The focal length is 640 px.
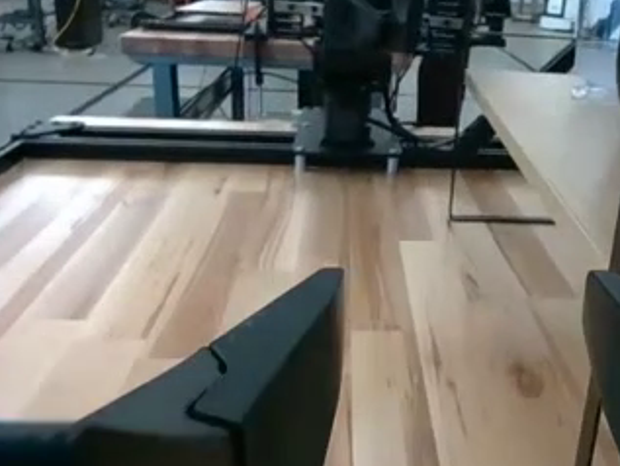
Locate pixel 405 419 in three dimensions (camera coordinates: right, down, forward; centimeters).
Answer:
(5.6, 10.6, 36.3)

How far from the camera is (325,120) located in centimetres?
76.7

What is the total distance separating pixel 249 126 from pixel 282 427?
31.66 inches

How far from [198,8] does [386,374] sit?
2.012 m

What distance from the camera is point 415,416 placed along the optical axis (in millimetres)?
366

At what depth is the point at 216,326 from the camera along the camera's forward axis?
17.88 inches

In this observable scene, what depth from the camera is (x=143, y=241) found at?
57.5 centimetres

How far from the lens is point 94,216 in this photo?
2.059ft

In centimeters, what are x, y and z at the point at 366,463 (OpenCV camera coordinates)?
(3.1, 11.9, 33.5)

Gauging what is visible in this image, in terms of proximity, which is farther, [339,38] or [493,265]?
[339,38]

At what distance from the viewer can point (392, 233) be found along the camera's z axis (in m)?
0.588

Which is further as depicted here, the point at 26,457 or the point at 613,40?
the point at 613,40

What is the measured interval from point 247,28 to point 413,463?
163.4 centimetres

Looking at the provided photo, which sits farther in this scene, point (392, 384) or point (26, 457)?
point (392, 384)

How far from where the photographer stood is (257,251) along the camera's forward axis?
0.557 meters

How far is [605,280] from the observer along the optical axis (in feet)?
0.306

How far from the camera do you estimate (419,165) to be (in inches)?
30.01

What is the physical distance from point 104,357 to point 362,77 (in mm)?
442

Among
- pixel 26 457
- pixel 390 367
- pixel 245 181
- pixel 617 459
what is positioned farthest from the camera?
pixel 245 181

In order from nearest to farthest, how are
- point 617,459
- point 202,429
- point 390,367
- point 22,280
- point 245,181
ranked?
point 202,429, point 617,459, point 390,367, point 22,280, point 245,181

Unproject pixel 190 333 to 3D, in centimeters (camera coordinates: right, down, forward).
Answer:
(-7.7, 6.6, 44.8)

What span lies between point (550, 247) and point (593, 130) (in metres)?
0.204

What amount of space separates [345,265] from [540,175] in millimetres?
255
